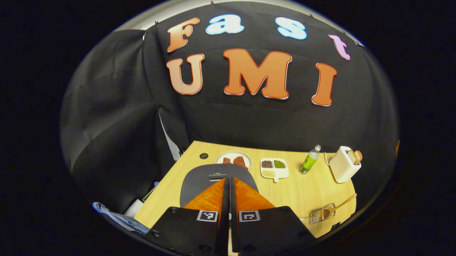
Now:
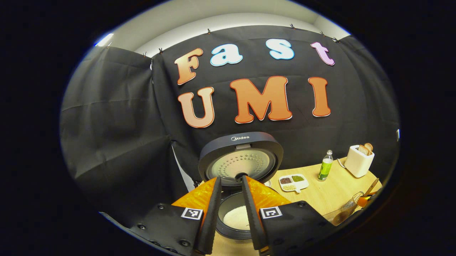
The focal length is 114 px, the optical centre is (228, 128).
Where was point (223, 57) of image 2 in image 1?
[222, 26]
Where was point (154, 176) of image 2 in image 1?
[140, 146]
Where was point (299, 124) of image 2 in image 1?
[294, 107]
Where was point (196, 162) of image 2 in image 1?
[182, 129]
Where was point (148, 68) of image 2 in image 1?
[139, 39]
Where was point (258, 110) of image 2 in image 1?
[251, 83]
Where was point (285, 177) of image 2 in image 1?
[268, 159]
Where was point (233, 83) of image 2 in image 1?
[227, 51]
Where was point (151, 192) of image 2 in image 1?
[137, 162]
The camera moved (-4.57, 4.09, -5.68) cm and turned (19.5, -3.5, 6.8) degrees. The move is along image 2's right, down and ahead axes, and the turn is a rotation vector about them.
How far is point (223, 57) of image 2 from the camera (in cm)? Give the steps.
In image 1: (222, 26)
Lens distortion: too large to triangulate
Estimated depth ≈ 66.4 cm
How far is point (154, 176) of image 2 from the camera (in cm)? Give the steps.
In image 1: (140, 146)
Lens distortion: too large to triangulate
Estimated depth ≈ 73.4 cm
